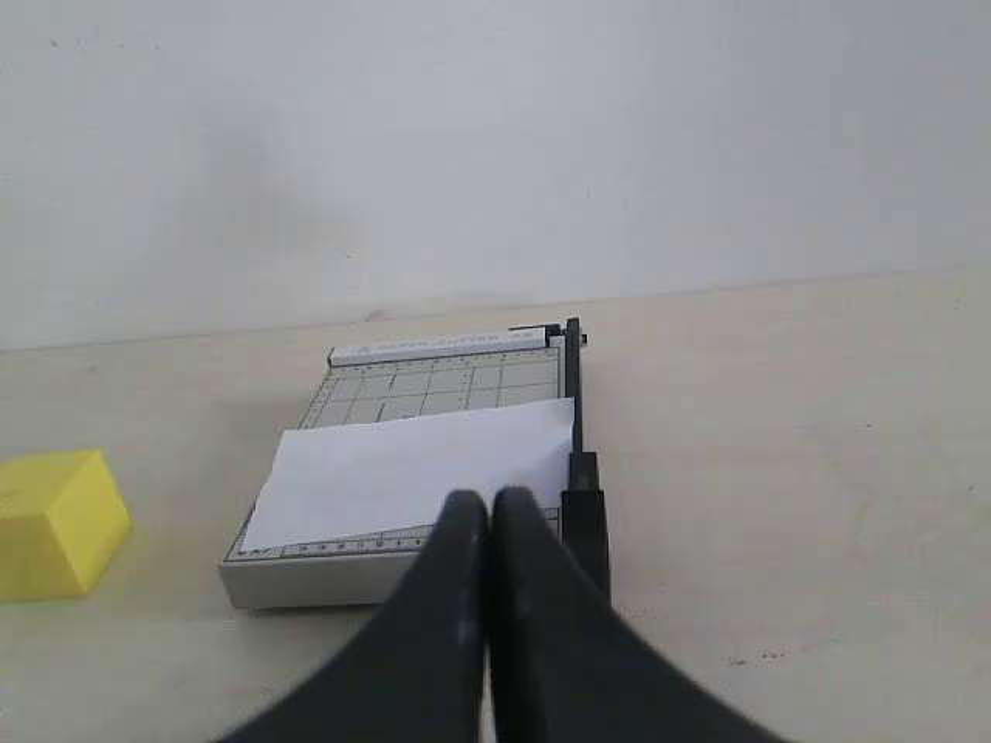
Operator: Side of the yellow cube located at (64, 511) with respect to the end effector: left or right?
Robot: Should be left.
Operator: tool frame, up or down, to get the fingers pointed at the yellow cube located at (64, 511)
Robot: In gripper coordinates, pointing straight at the yellow cube located at (64, 511) requires the gripper to move down.
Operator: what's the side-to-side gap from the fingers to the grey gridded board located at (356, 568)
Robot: 6.5cm to the left to line up with the grey gridded board located at (356, 568).
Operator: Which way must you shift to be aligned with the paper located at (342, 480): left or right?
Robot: Left for the paper located at (342, 480).
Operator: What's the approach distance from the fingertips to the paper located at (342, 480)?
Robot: I'd say 28.3cm.
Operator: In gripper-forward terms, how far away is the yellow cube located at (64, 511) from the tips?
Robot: That'd be 27.3cm.
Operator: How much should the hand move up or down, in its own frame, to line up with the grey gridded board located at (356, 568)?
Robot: In the tool frame, the vertical correction needed to align with the grey gridded board located at (356, 568) is 17.0cm down.
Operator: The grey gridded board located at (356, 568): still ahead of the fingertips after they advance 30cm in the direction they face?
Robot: no
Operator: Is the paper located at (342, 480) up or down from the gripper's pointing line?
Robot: In the tool frame, pointing straight at the paper located at (342, 480) requires the gripper to move down.
